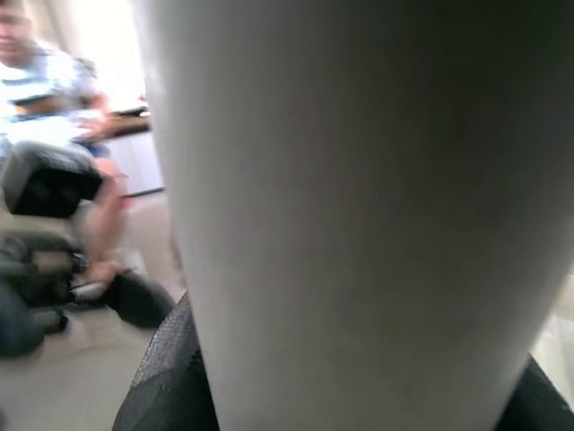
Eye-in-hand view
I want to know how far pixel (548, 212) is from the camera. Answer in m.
0.046 meters
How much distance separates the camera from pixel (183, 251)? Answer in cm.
6.0 centimeters
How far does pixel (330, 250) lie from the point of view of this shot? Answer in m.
0.048 meters
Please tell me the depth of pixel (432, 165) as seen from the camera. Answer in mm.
42 millimeters
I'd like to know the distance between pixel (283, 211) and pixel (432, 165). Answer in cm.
1.9 centimeters
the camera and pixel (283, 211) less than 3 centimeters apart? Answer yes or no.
no
